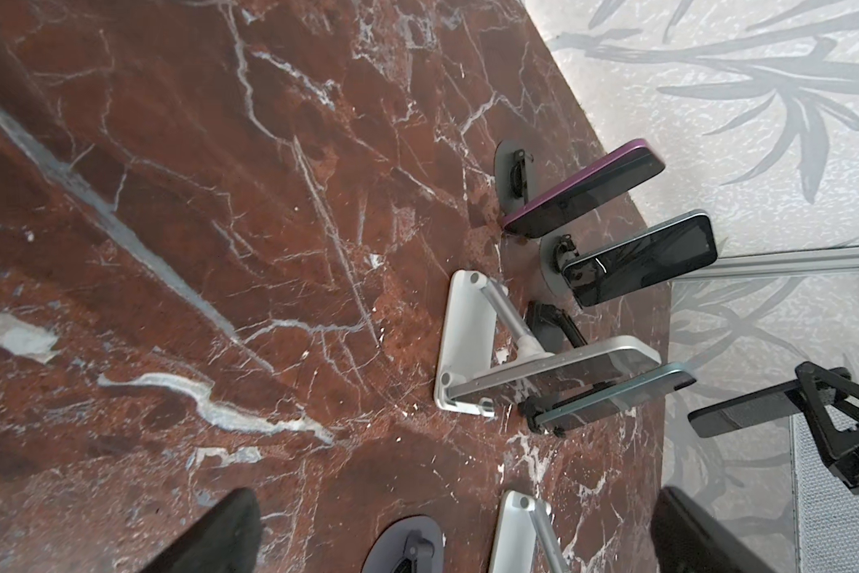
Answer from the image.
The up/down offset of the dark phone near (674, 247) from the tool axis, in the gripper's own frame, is 0.08 m down.
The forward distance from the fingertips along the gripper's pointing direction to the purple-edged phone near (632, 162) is 0.29 m.
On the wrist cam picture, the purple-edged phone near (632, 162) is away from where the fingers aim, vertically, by 0.01 m up.
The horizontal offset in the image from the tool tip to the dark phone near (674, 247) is 0.22 m right.
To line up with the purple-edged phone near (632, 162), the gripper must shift right.
